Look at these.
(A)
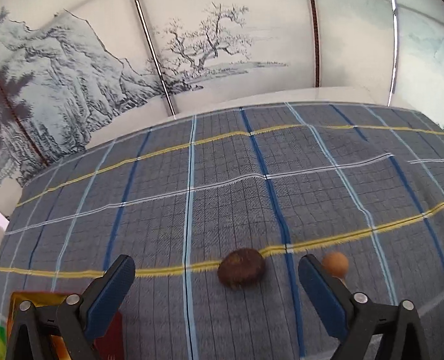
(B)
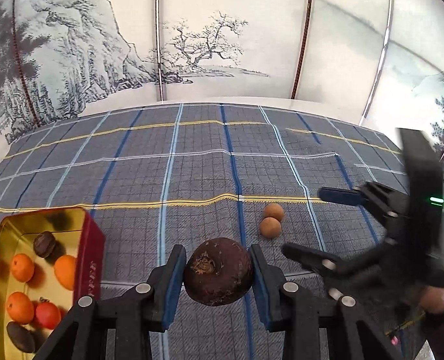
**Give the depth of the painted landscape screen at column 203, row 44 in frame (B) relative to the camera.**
53.2 cm

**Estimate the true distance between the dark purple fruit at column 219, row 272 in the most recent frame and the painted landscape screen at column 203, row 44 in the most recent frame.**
65.7 cm

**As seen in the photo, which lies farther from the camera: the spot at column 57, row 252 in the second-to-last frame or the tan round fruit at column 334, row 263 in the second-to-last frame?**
the spot at column 57, row 252 in the second-to-last frame

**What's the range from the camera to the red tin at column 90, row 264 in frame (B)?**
15.6 cm

